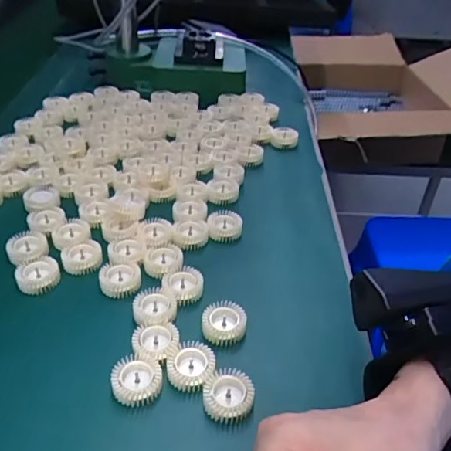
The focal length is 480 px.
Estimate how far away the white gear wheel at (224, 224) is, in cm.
43.5
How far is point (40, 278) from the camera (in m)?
0.36
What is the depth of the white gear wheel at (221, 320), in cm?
34.8
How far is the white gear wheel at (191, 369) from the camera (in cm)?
31.8
